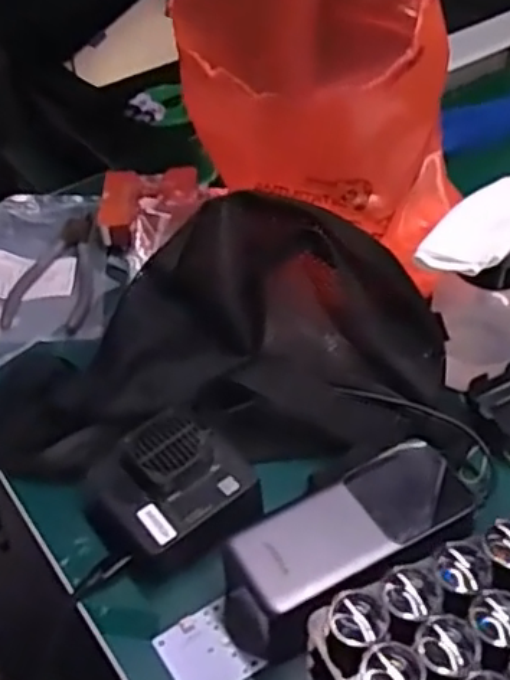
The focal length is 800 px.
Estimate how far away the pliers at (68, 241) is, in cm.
65.1
